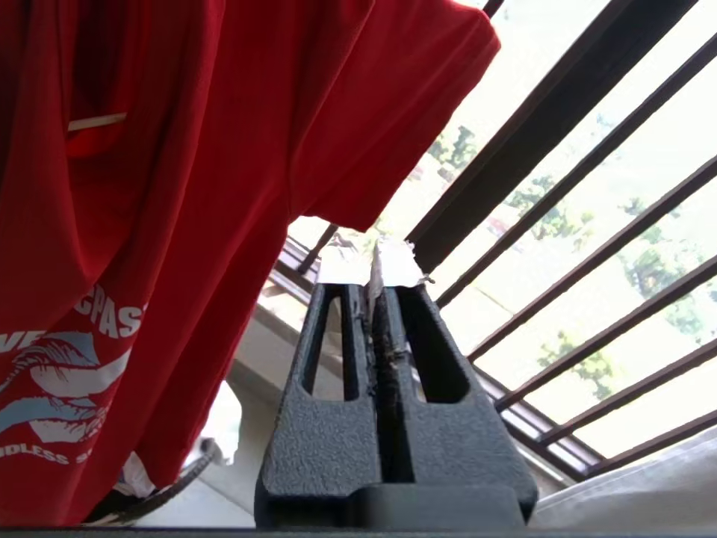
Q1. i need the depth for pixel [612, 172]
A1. Roughly 79.6 centimeters from the viewpoint.

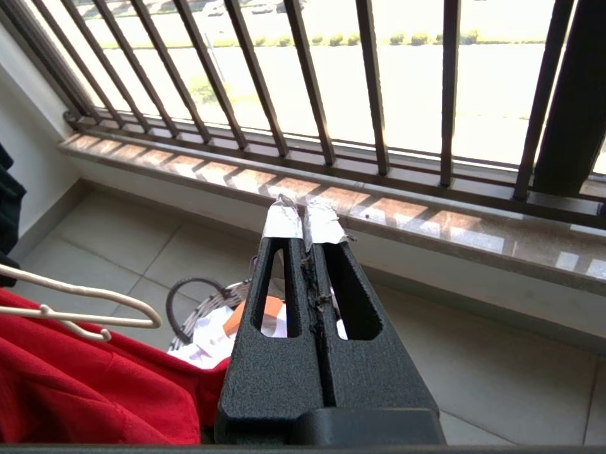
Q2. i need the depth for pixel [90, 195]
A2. Roughly 168.8 centimeters from the viewpoint.

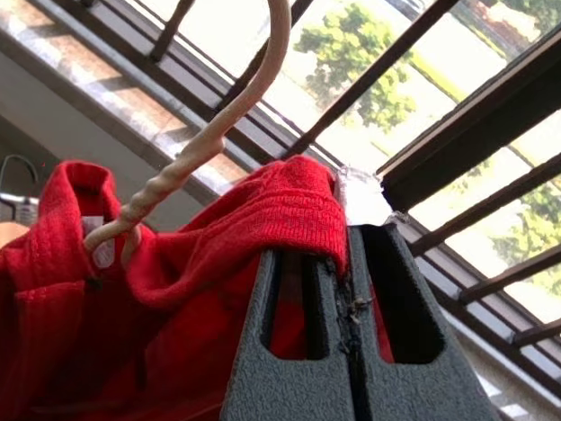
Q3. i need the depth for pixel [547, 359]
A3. Roughly 100.3 centimeters from the viewpoint.

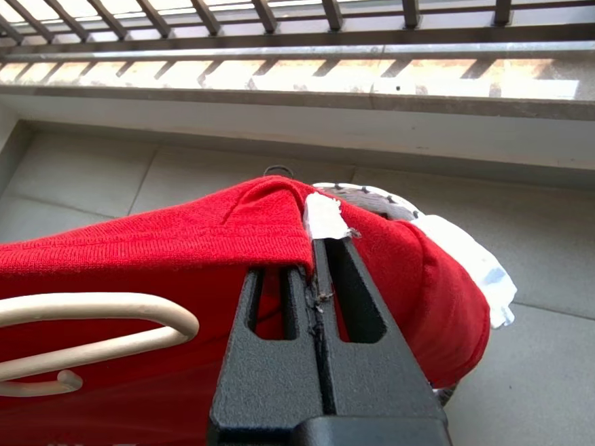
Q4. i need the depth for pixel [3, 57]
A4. Roughly 117.5 centimeters from the viewpoint.

